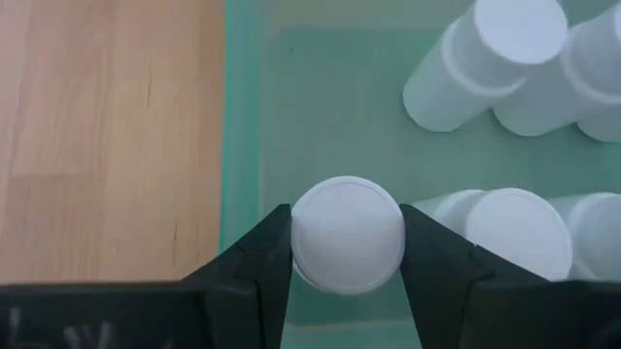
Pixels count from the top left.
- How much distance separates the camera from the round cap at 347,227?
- 9.3 cm.
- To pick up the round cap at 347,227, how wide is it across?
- 3.3 cm.
